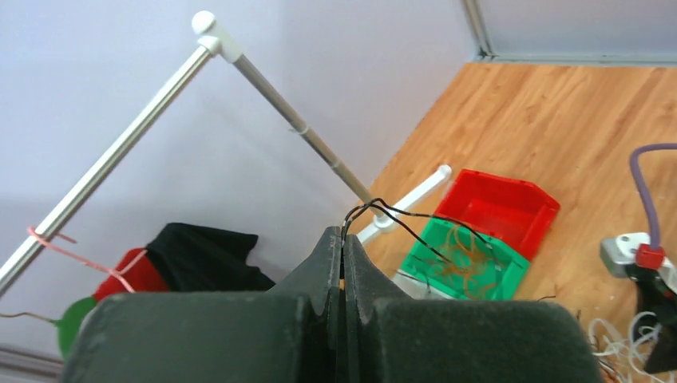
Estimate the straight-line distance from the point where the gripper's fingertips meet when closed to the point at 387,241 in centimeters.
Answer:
65.6

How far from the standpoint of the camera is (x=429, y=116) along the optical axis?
0.957 metres

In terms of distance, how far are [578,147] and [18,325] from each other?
104.2 centimetres

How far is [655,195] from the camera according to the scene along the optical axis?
1.810ft

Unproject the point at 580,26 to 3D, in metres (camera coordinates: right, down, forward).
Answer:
(0.552, -0.393, 0.795)

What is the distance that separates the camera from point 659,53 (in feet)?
2.421

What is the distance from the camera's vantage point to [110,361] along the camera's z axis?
0.099ft

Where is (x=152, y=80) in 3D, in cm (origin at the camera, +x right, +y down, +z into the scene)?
(-31.7, -19.0, 56.5)

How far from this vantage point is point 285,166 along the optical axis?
2.493 feet

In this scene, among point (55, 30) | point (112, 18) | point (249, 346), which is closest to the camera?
point (249, 346)

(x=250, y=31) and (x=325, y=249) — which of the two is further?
(x=250, y=31)

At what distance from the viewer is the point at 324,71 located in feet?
2.452

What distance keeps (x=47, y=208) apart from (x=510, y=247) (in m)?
0.778

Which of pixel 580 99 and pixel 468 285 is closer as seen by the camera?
pixel 468 285

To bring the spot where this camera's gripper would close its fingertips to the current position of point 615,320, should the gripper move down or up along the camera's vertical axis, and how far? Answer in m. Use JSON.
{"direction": "down", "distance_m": 0.162}

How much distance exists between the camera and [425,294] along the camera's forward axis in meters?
0.604

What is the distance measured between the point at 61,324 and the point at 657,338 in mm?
664

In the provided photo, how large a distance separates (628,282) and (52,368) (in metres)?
0.942

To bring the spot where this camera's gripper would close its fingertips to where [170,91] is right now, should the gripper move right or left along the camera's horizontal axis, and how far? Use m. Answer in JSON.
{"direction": "left", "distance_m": 0.205}

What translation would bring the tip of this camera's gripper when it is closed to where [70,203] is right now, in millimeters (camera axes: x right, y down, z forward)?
(-292, -9, 215)

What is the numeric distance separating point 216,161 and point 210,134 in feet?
0.176

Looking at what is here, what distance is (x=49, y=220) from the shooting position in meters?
0.356

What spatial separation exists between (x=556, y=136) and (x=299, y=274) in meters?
0.777

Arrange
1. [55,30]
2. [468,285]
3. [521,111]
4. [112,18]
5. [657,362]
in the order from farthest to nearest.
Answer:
[521,111], [468,285], [112,18], [55,30], [657,362]

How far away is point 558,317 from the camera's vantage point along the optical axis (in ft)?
0.110

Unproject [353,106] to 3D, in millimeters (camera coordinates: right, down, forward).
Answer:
(20, -210, 819)
